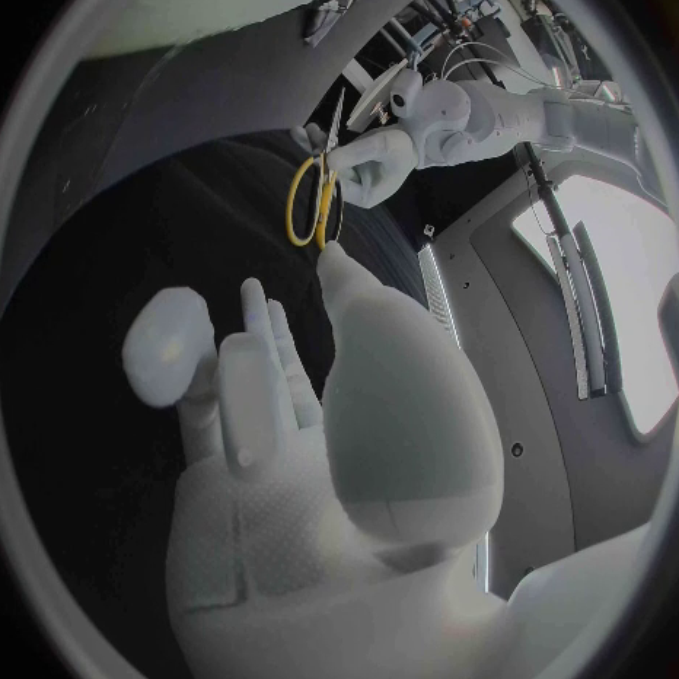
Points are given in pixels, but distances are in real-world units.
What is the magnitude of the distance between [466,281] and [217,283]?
2177 mm

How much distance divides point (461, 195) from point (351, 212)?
1.902 m

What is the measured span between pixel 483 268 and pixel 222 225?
2.212m

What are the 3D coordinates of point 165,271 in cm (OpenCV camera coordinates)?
(-42.0, -12.9, 34.9)

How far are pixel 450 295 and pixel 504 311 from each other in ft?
2.150

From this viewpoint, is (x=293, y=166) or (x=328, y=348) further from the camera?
(x=293, y=166)

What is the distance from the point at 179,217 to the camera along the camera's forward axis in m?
0.404

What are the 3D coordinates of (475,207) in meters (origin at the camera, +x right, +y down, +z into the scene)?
(1.872, -1.432, 2.064)

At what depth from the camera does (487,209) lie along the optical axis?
1.884 m

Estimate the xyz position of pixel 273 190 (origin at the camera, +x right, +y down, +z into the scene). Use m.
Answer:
(-0.305, -0.551, 0.770)

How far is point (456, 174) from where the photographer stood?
194.5cm

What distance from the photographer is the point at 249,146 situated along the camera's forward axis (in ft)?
2.445

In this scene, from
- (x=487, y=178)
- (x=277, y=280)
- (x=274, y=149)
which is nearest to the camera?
(x=277, y=280)

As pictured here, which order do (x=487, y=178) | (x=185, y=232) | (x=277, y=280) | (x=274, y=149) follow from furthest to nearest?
(x=487, y=178), (x=274, y=149), (x=277, y=280), (x=185, y=232)

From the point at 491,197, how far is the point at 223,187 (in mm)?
2999

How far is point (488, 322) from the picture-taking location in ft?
4.649

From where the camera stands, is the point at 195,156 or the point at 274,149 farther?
the point at 274,149

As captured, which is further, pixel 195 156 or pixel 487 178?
pixel 487 178

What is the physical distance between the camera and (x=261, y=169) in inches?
29.60

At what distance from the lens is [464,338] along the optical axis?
5.156ft

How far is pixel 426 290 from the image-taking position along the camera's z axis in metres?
2.265

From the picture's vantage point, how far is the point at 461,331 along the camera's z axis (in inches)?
64.10

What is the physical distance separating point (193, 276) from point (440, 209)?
292.9 cm
